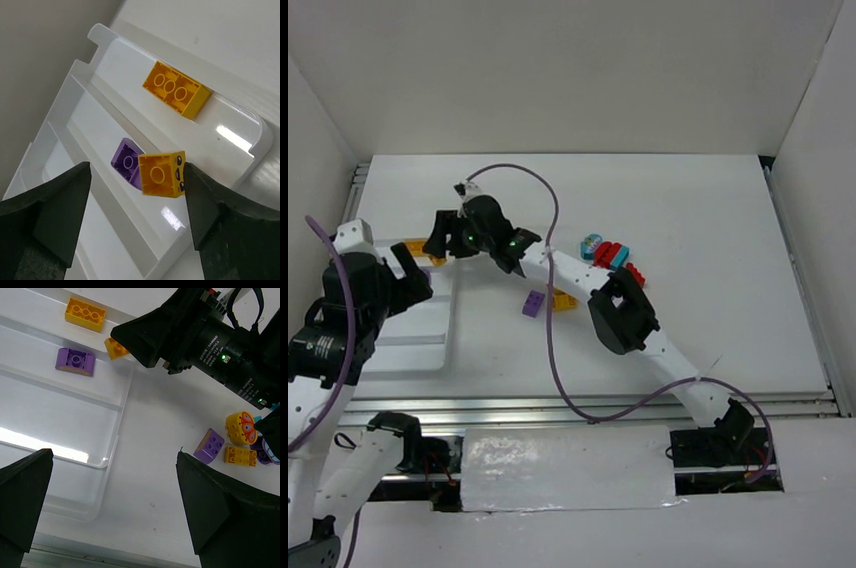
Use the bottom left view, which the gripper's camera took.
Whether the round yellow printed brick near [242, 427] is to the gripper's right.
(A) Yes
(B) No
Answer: A
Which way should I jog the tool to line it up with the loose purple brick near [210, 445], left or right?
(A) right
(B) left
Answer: A
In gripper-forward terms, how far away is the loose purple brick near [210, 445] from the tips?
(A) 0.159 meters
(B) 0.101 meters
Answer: A
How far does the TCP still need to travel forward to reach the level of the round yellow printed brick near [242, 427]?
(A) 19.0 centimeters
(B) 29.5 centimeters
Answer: A
